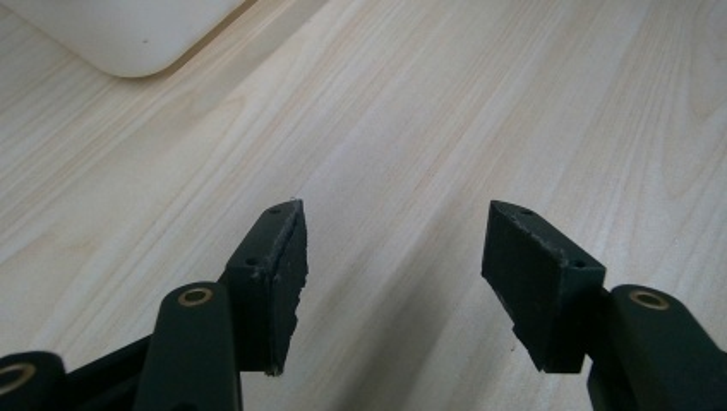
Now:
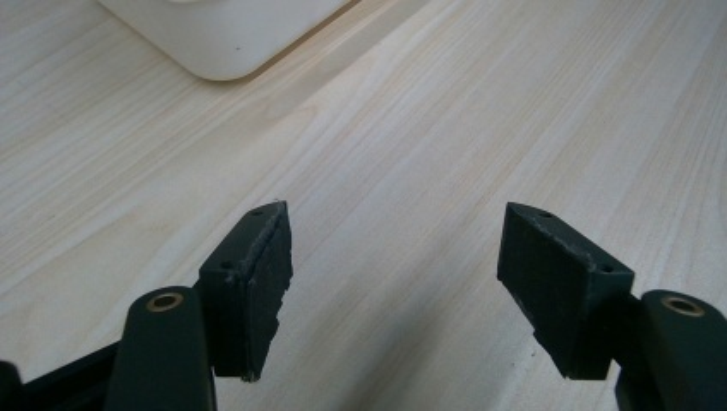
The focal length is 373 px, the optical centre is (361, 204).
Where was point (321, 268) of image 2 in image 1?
hidden
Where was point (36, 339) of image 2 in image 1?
out of view
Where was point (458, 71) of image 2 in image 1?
[394, 44]
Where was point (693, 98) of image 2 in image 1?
[638, 55]
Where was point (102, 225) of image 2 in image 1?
[17, 247]
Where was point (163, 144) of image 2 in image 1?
[80, 153]
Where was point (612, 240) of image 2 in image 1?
[556, 214]
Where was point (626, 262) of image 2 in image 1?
[570, 236]
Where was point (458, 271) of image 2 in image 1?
[398, 261]
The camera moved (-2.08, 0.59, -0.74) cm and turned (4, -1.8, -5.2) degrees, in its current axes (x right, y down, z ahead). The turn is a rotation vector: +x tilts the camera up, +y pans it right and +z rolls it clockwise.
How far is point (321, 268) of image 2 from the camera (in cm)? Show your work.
Same point in image 1: hidden, so can't triangulate
Depth by eye ~ 13.7 cm
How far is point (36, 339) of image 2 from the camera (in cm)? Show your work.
Same point in image 1: out of view, so can't triangulate
Depth by eye ~ 12.6 cm
